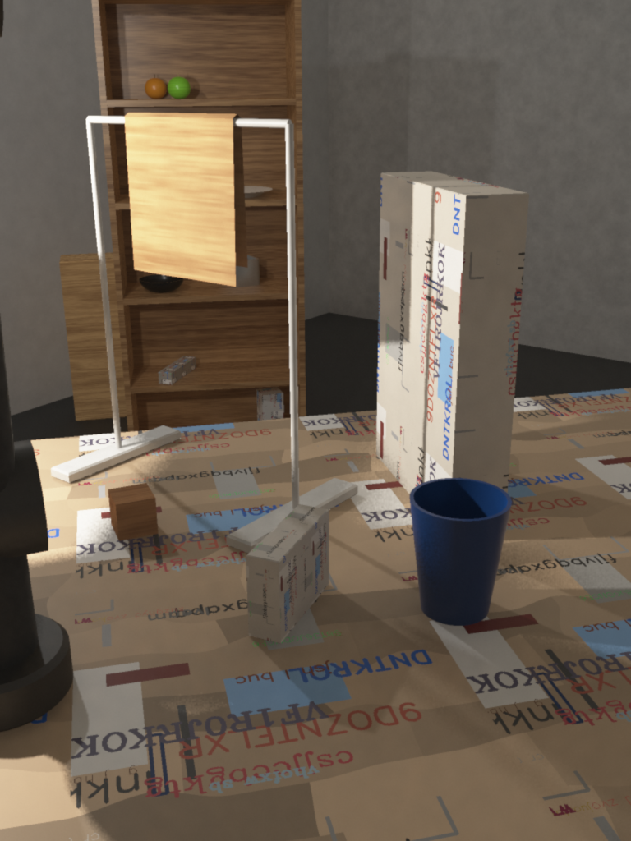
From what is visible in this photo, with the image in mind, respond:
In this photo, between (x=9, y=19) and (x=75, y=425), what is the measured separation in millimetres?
1397

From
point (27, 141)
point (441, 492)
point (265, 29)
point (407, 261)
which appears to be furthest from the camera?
point (27, 141)

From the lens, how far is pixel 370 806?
516 millimetres

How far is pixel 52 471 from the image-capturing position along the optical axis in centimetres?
95.3

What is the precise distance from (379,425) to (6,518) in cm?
51.2

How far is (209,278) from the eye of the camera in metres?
0.83

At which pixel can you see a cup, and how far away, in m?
[458,546], 0.655 m

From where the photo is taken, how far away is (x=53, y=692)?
0.59 m

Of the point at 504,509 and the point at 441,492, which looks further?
the point at 441,492

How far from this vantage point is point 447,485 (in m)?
0.71

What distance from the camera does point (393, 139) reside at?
4346 mm

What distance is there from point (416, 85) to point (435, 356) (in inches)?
146.48

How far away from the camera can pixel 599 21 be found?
363.5cm

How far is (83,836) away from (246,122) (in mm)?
550

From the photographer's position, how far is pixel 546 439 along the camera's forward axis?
1048 millimetres

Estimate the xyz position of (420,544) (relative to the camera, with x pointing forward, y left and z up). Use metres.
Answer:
(0.677, -0.078, -0.093)

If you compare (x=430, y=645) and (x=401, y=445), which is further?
(x=401, y=445)

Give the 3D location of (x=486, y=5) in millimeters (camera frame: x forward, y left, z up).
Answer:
(3891, -737, 1787)
